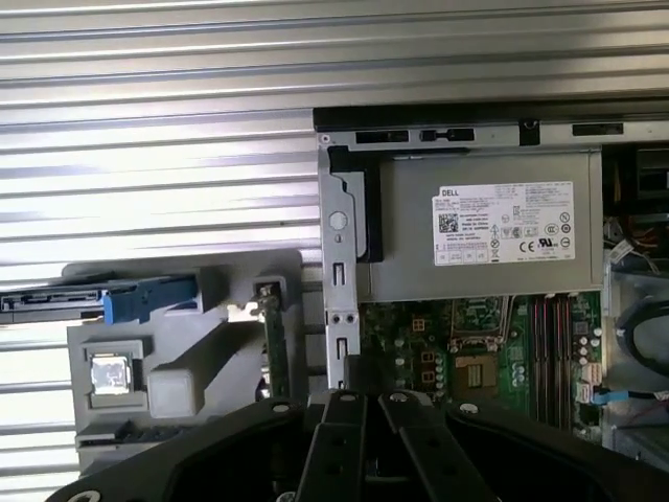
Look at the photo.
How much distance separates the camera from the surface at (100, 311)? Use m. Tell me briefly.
Close to 0.225 meters.

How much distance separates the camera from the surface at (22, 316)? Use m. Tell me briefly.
Close to 0.225 meters.

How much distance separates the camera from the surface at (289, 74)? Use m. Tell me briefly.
Close to 0.369 meters.

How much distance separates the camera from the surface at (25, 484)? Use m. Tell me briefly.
Close to 0.387 meters.

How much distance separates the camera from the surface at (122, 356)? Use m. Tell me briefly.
Close to 0.364 meters.

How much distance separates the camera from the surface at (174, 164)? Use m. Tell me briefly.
Close to 0.373 meters.

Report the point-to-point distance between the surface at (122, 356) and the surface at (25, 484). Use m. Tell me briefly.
Just about 0.166 meters.

